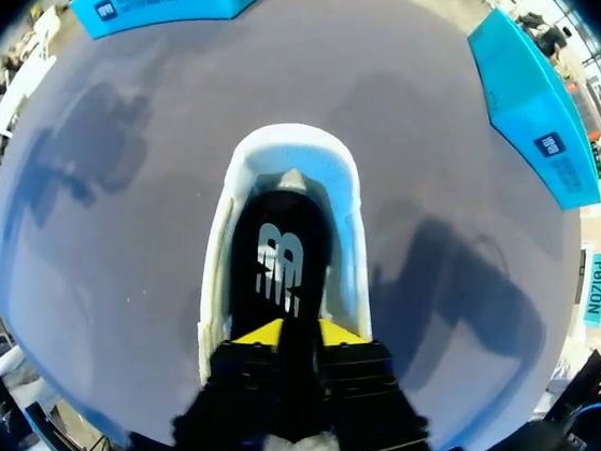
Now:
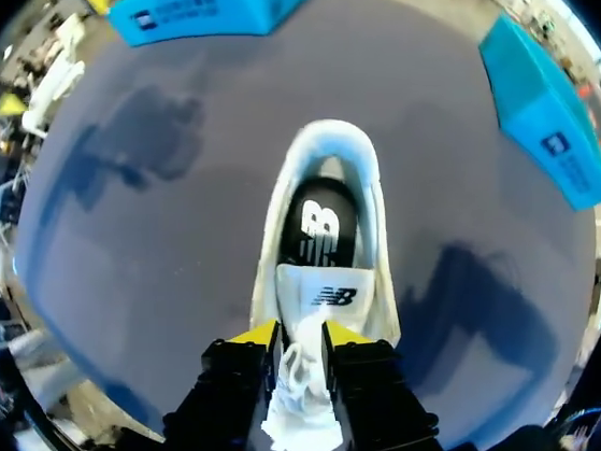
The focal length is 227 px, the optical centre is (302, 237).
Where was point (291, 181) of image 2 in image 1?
[232, 207]
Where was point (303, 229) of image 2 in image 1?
[259, 259]
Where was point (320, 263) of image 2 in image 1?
[282, 299]
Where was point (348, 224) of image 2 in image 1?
[316, 250]
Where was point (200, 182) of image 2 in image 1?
[146, 193]
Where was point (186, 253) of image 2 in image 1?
[136, 275]
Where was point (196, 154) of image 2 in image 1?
[142, 160]
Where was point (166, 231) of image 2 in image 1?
[114, 251]
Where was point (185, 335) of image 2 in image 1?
[145, 362]
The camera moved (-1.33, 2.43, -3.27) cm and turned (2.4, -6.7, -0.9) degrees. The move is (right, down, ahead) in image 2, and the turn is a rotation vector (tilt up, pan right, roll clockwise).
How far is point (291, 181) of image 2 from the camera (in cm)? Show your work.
In image 1: (232, 207)
Lens distortion: small
Corrected for the turn = (232, 207) rotated by (-2.4, 6.7, 0.9) degrees = (261, 216)
Disparity in y = 216 − 181 = 35 px
Pixels from centre = 216 − 237 = -21 px
Depth = (focal length × move down − pixels from centre × move ahead) / disparity = (227 × 2.43 − (-21) × (-3.27)) / 35 = (551.61 − 68.67) / 35 = 482.94 / 35 = 13.8 cm
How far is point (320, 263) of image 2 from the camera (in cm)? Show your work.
In image 1: (282, 299)
Lens distortion: small
Corrected for the turn = (282, 299) rotated by (-2.4, 6.7, 0.9) degrees = (307, 309)
Disparity in y = 309 − 263 = 46 px
Pixels from centre = 309 − 237 = 72 px
Depth = (focal length × move down − pixels from centre × move ahead) / disparity = (227 × 2.43 − 72 × (-3.27)) / 46 = (551.61 − (-235.44)) / 46 = 787.05 / 46 = 17.1 cm
